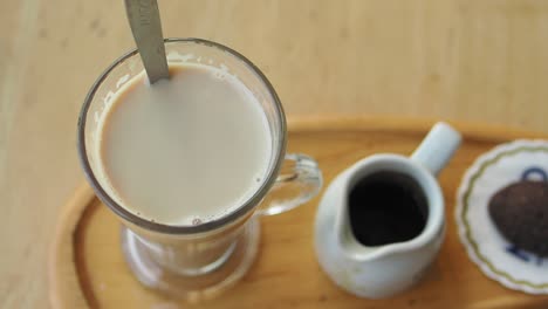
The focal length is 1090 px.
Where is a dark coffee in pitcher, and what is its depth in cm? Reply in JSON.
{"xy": [386, 208], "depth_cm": 48.0}
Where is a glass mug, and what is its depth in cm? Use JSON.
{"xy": [216, 238], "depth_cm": 44.9}
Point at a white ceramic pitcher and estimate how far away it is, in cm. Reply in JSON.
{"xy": [390, 256], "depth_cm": 45.4}
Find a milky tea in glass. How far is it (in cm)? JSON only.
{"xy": [191, 165], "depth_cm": 44.9}
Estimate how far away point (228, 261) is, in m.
0.500
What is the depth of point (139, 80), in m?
0.456
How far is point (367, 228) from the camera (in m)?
0.473
